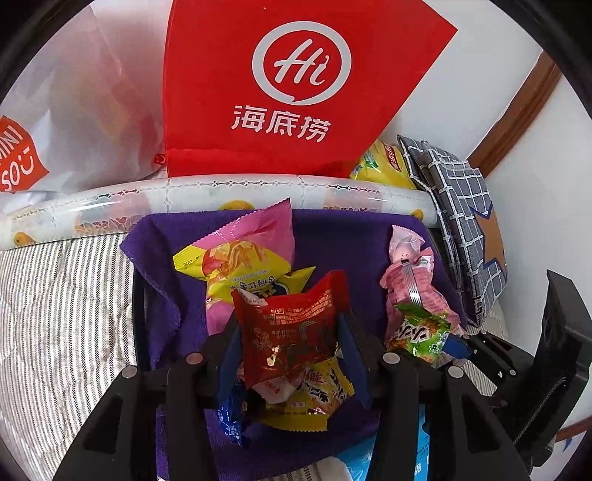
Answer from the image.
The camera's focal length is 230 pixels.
- range the yellow packet at <318, 392> to the red snack packet at <292, 333>: 5.3 cm
- range to the red paper bag at <296, 93>: 16.2 cm
- real distance the spot at <397, 337> to the pink-and-yellow chip bag at <241, 255>: 13.5 cm
- the pink-and-yellow chip bag at <241, 255> distance from lens: 14.5 cm
- the red snack packet at <292, 333> depth: 10.3 cm
